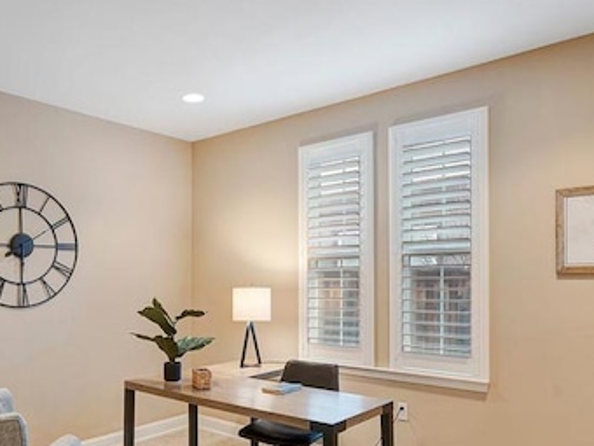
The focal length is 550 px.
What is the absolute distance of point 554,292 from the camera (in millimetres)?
3306

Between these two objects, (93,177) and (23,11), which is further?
(93,177)

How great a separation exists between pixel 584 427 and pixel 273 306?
7.60 ft

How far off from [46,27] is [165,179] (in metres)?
2.16

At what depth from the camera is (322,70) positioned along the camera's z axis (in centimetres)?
369

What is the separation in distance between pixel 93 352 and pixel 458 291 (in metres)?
2.80

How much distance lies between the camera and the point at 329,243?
4.26 metres

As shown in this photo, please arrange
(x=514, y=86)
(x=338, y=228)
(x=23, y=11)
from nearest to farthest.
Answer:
(x=23, y=11) < (x=514, y=86) < (x=338, y=228)

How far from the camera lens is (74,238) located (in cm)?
418

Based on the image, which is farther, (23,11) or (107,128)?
(107,128)

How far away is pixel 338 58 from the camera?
3.52m

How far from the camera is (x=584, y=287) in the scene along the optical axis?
10.6 ft

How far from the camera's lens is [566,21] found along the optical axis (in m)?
3.17

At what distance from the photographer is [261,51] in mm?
3371

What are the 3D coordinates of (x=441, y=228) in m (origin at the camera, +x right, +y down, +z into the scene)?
(0.93, 0.05, 3.74)

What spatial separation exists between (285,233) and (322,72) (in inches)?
53.8

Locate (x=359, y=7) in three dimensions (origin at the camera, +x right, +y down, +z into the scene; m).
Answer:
(0.30, -1.06, 2.93)

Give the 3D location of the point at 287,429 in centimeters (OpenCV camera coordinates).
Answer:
(-6, 124, 323)

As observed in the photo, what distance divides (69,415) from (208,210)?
2.15 metres

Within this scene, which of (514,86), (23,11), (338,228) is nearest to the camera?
(23,11)

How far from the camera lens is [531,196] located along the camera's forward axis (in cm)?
343

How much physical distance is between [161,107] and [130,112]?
0.30 m
